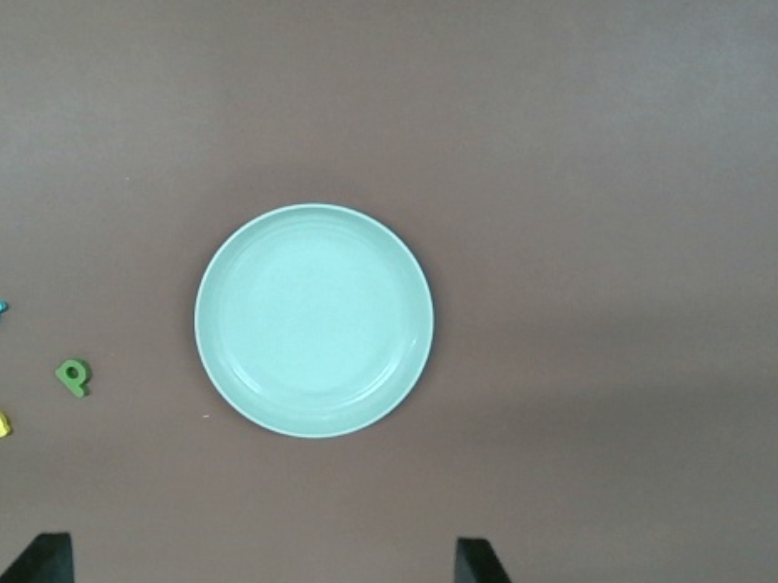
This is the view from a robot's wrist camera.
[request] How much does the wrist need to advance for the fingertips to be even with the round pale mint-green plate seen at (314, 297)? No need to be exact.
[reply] About 40 cm
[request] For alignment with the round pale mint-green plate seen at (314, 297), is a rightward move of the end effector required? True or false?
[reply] True
